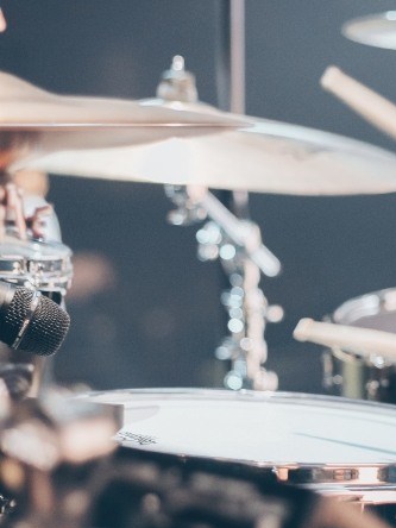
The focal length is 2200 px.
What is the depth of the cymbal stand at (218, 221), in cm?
242.8
